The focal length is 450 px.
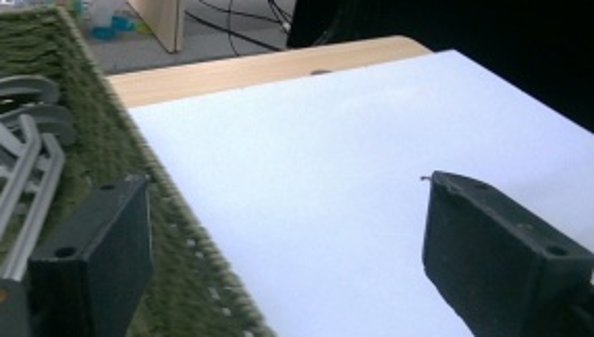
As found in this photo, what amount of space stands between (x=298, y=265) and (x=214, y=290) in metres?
0.16

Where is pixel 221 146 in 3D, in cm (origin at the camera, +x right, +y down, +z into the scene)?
(-7.4, -2.1, 43.0)

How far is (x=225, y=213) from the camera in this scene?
36.8 centimetres

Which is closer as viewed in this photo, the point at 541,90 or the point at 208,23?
the point at 541,90

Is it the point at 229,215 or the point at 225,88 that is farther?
the point at 225,88

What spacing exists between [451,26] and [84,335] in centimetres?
142.4

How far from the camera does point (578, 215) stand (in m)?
0.49

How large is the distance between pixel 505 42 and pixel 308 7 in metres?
0.70

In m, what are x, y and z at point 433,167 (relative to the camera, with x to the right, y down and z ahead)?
(0.142, -0.001, 0.491)

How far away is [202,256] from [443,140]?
0.41 metres

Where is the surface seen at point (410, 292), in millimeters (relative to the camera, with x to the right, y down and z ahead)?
(86, 95, 356)

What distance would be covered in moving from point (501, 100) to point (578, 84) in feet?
1.93

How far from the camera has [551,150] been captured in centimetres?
57.6

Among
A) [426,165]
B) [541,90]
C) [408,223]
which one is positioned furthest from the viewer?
[541,90]

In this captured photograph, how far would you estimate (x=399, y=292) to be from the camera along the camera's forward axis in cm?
35.3

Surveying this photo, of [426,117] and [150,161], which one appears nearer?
[150,161]

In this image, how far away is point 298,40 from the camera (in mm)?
1744

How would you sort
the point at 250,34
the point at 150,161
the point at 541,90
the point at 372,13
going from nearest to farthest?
the point at 150,161 → the point at 541,90 → the point at 372,13 → the point at 250,34

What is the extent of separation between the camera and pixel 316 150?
0.46 meters

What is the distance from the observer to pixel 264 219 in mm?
374

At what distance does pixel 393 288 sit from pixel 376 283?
13 millimetres

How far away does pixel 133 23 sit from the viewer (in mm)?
1946

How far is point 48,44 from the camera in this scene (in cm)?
32.6
